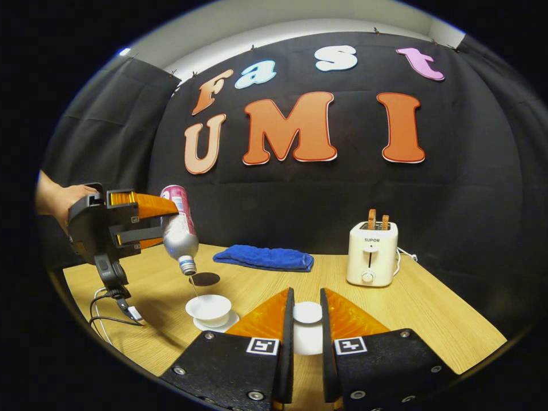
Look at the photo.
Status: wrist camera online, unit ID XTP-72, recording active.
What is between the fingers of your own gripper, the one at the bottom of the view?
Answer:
A small white round object, which looks like a cup, is between the orange-tipped fingers.
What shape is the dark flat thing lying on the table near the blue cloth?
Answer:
Round, like a disc
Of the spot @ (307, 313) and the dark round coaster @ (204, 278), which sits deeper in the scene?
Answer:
the dark round coaster
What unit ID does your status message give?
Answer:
XTP-72
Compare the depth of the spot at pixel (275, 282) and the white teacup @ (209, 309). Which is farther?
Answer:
the spot at pixel (275, 282)
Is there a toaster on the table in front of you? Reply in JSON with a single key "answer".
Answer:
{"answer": "yes"}
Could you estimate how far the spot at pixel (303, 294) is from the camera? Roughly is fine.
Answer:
42 centimeters
